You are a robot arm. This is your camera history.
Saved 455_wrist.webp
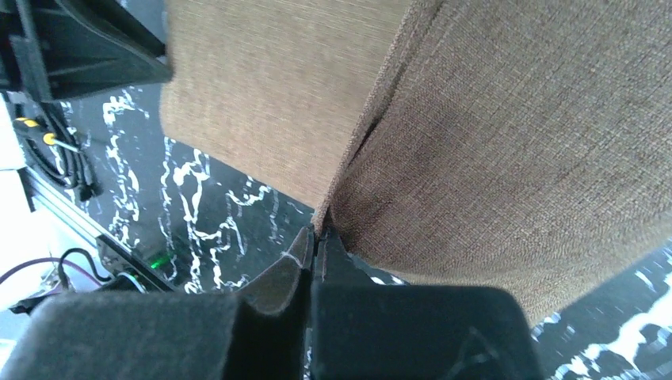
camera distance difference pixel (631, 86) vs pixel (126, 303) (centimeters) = 10.7
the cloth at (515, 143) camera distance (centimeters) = 16.7
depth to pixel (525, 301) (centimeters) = 19.2
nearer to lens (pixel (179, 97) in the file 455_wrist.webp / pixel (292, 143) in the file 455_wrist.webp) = pixel (292, 143) in the file 455_wrist.webp
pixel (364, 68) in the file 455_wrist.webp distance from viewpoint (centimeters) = 19.5
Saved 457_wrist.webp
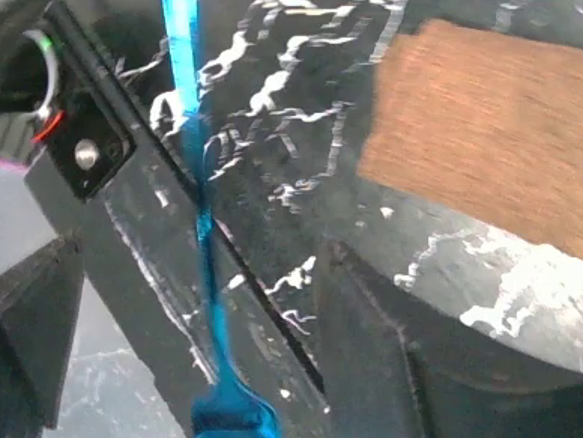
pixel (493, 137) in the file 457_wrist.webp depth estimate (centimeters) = 30.0
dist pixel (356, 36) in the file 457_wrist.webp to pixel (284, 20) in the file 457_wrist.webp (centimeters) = 4.5
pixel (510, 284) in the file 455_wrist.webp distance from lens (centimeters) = 18.9
